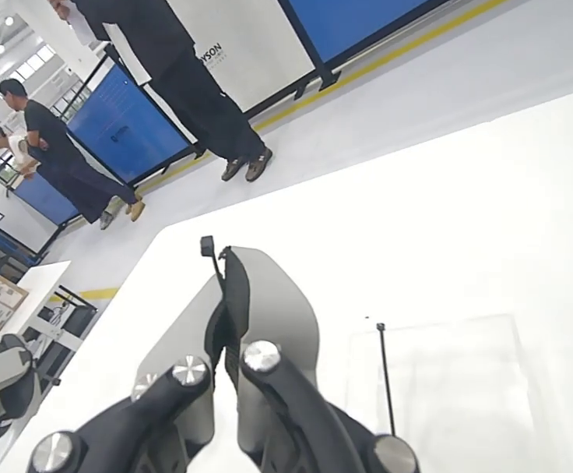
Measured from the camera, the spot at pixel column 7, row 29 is 461 cm away.
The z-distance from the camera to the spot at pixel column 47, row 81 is 482 cm.
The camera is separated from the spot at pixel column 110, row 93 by 309 cm.
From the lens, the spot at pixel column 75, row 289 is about 296 cm away.
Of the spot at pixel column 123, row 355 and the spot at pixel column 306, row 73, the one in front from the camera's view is the spot at pixel column 123, row 355.
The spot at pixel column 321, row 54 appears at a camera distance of 242 cm.
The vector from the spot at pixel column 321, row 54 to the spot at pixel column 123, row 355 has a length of 237 cm.
